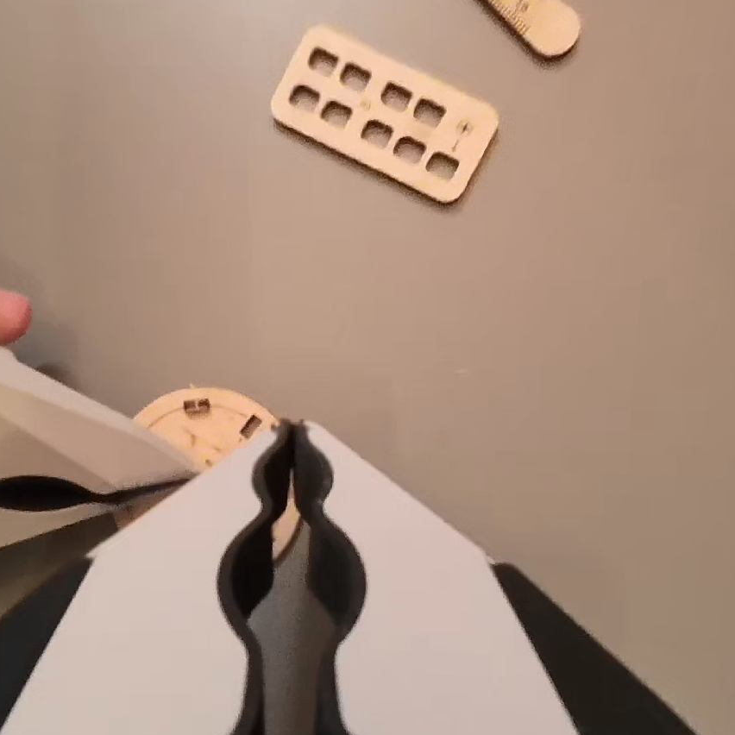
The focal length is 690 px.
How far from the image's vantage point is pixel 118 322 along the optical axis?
0.187 m

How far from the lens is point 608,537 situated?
177 millimetres

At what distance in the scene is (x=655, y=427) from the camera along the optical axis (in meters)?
0.180

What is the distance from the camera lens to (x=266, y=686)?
172 mm

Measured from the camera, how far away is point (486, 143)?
0.188 meters

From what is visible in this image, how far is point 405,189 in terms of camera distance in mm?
190

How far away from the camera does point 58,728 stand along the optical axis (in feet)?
0.205

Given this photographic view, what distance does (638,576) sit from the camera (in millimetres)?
175
